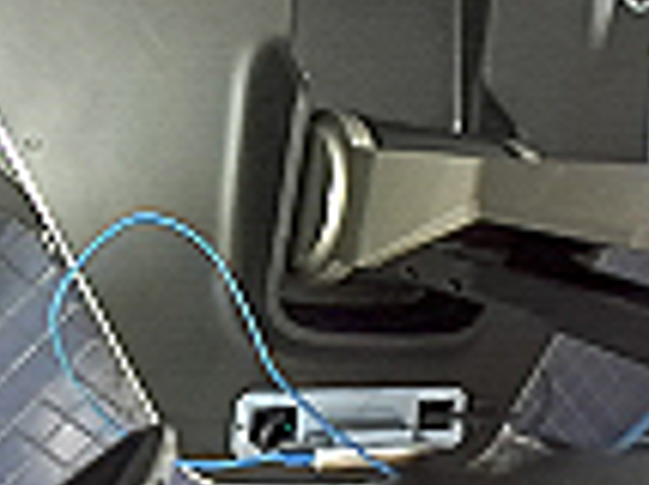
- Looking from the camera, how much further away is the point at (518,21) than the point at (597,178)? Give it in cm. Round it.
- 28 cm
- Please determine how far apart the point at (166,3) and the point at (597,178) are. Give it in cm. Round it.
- 30 cm
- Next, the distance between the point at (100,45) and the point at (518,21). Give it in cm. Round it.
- 37 cm
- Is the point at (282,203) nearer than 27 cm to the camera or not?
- no
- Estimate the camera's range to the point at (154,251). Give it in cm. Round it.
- 38 cm
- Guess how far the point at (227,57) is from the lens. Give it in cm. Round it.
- 40 cm
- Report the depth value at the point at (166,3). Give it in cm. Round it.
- 38 cm
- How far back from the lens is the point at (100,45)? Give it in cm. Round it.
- 36 cm
